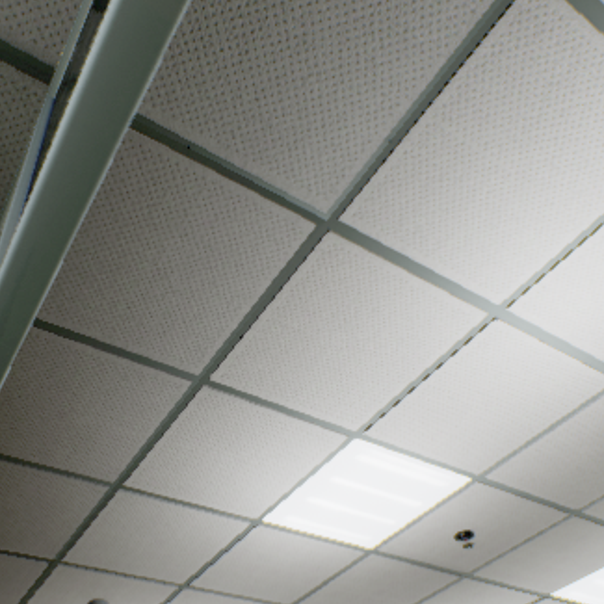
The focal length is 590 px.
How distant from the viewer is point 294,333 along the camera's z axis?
9.09 ft

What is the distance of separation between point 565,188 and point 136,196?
1.66 metres

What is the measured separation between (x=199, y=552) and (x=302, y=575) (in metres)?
0.89

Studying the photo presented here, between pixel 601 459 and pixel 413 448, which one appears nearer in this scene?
pixel 413 448

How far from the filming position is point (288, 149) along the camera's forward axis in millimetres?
2206

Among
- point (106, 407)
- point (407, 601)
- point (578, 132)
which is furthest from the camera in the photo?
point (407, 601)

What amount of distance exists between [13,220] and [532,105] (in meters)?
1.81

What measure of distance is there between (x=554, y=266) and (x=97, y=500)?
2.70m

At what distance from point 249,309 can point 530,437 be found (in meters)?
2.00

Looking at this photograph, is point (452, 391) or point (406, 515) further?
point (406, 515)

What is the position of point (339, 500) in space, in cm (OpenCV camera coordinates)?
(22, 128, 376)

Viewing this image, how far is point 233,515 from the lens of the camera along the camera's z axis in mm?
3699

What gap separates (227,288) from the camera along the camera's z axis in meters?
2.54

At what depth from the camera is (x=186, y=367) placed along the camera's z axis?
9.11 ft

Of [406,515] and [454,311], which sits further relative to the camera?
[406,515]

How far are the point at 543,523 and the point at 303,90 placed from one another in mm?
3633

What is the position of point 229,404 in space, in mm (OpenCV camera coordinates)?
(-385, 535, 2997)

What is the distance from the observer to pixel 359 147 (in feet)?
7.43

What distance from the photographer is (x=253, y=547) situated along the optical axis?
13.0 feet

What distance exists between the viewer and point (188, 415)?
118 inches

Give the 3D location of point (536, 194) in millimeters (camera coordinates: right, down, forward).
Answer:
(880, -397, 2552)

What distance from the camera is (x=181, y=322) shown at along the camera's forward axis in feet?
8.53

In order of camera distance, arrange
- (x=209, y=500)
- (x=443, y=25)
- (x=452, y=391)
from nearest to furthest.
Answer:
1. (x=443, y=25)
2. (x=452, y=391)
3. (x=209, y=500)
